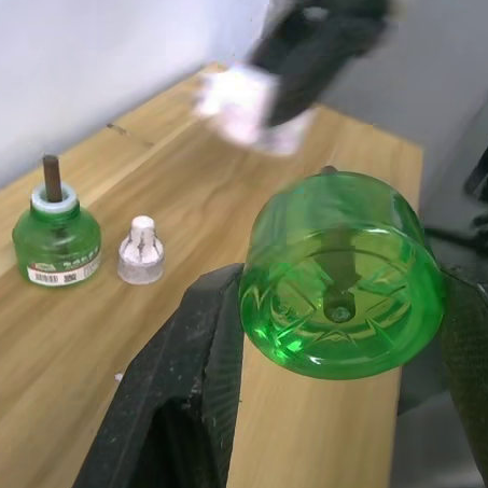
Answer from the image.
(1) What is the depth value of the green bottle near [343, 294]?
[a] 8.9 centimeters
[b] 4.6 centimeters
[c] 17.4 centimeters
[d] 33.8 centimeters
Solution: [a] 8.9 centimeters
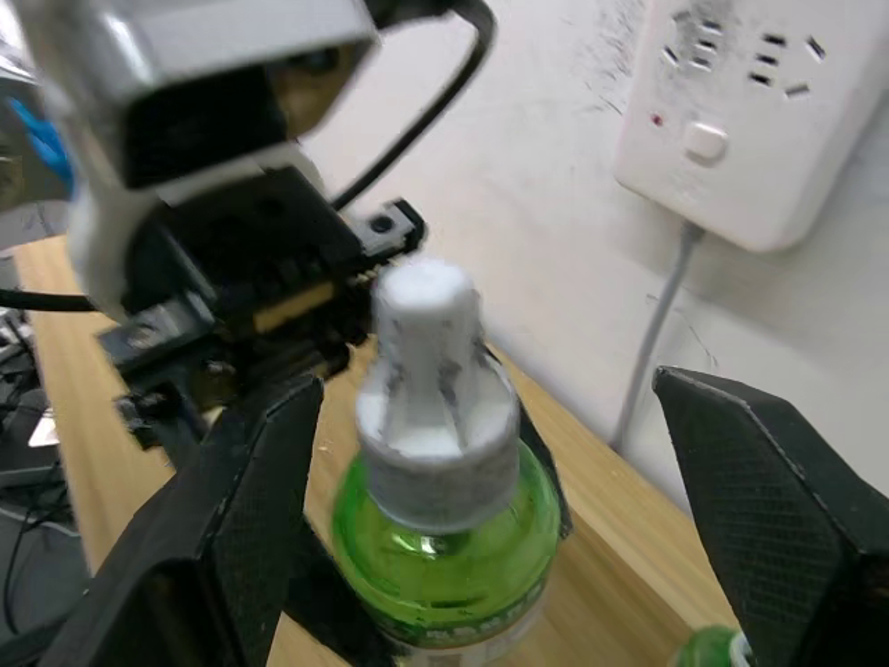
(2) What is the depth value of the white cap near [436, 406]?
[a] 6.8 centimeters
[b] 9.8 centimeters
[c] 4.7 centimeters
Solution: [b] 9.8 centimeters
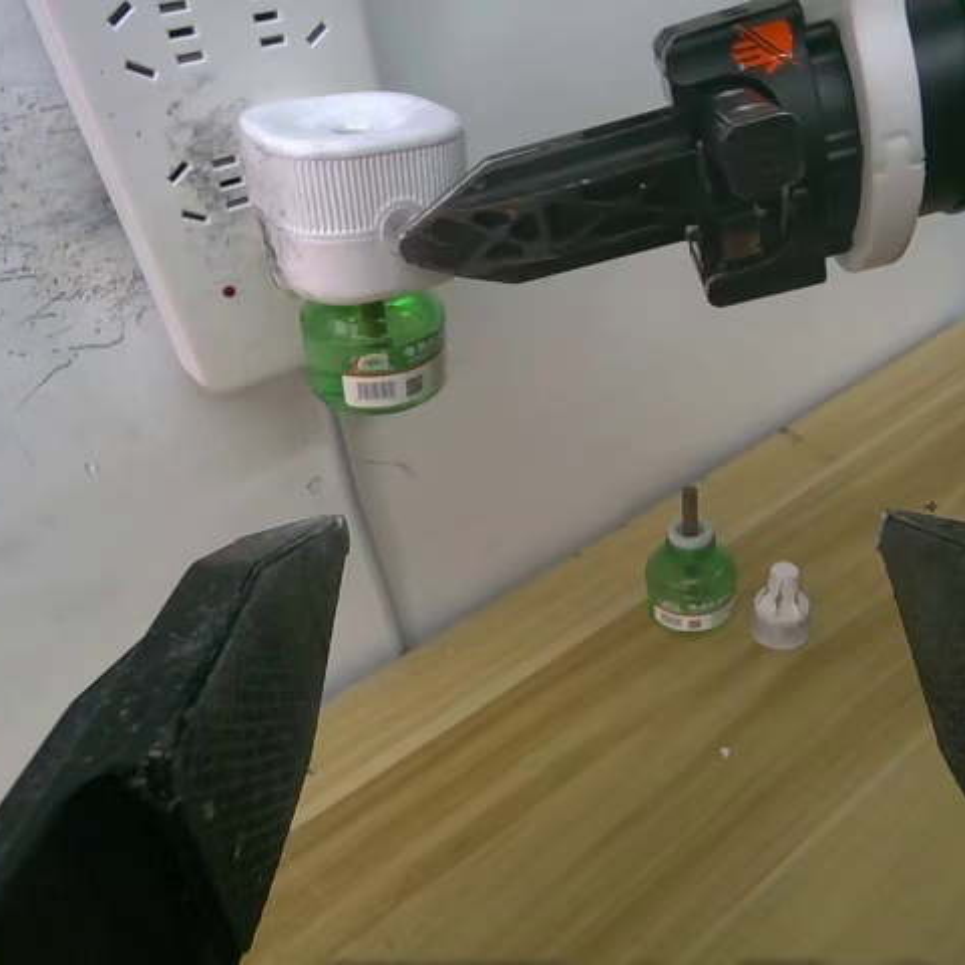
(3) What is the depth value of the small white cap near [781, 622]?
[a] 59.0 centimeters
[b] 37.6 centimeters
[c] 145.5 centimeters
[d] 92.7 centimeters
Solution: [b] 37.6 centimeters
